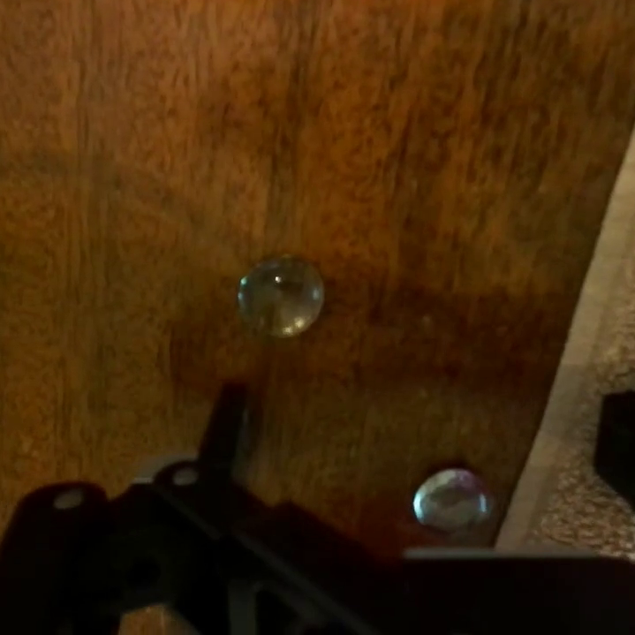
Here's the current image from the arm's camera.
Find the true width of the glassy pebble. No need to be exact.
2 cm.

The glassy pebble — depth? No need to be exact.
16 cm.

